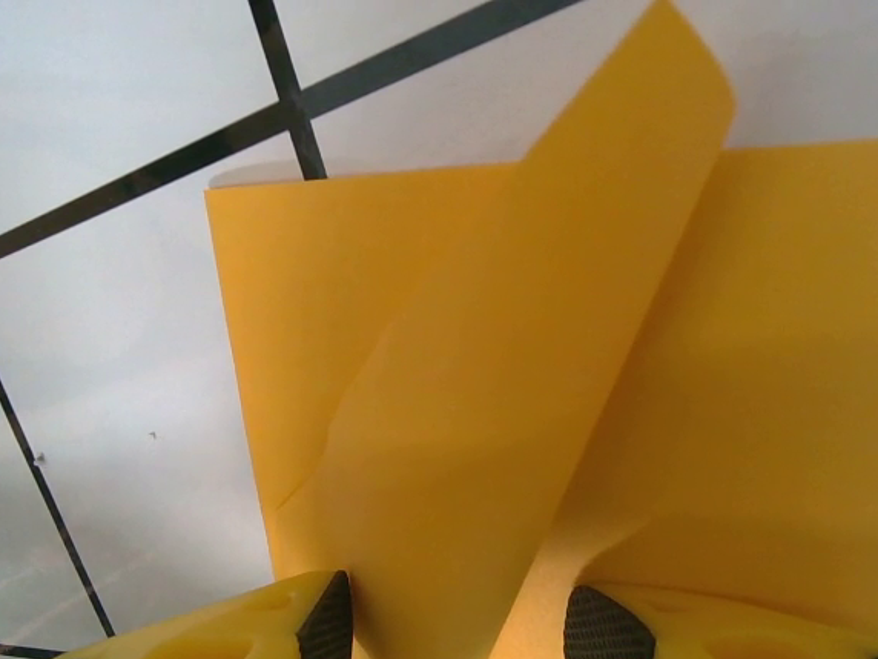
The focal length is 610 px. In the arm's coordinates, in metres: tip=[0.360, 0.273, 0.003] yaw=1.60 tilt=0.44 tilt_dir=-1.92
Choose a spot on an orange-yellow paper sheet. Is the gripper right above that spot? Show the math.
Orange-yellow paper sheet: at (436, 326)
Where the gripper would land: (474, 599)
Gap right in the picture ≈ -0.002 m
Gap up in the picture ≈ 0.044 m
Picture right, in the arm's axes = (cos(yaw), sin(yaw)) = (cos(1.60), sin(1.60)) = (-0.029, 1.000)
Picture up, in the arm's axes = (-sin(yaw), cos(yaw)) = (-1.000, -0.029)
Move = gap right × picture right + gap up × picture up = -0.002 × (-0.029, 1.000) + 0.044 × (-1.000, -0.029) = (-0.044, -0.003) m
Goal = tip + move = (0.360, 0.273) + (-0.044, -0.003) = (0.316, 0.270) m
Length of the move = √((-0.044)² + (-0.003)²) = 0.044 m
Lined up (within 0.02 m)? 0.044 ≥ 0.02, so no
